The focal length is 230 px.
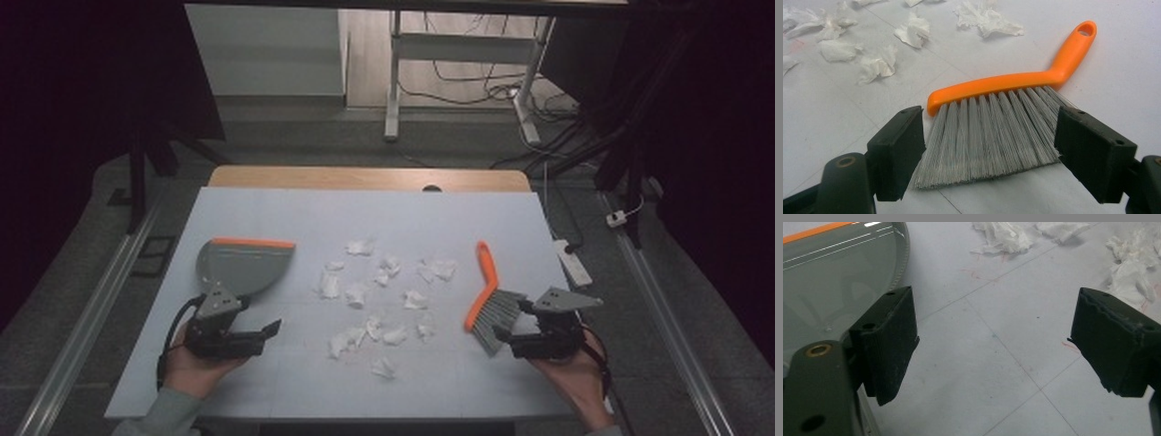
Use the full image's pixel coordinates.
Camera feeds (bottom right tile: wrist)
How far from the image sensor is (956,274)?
201mm

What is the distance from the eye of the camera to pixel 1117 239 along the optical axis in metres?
0.223

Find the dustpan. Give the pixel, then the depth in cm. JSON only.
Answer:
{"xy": [814, 285], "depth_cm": 19.3}

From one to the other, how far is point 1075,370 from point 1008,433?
65mm

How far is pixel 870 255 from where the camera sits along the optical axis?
20.9 centimetres

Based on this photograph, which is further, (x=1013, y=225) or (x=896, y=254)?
(x=1013, y=225)

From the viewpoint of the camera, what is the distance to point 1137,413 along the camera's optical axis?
5.78 inches

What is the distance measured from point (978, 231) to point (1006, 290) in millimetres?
77

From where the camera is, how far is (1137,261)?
203 mm

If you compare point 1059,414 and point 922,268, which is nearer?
point 1059,414

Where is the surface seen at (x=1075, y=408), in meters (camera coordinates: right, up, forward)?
(0.069, -0.053, 0.149)

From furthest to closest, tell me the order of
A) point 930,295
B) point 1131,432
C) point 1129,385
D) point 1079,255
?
point 1079,255 → point 930,295 → point 1131,432 → point 1129,385

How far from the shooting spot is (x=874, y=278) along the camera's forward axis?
19.7 centimetres

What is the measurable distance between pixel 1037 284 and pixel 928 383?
122mm

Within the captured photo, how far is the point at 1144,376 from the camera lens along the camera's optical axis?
7.5 centimetres

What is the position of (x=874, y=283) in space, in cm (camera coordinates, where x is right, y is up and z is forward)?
(-8.2, 3.8, 19.5)

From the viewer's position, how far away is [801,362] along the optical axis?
0.070 m
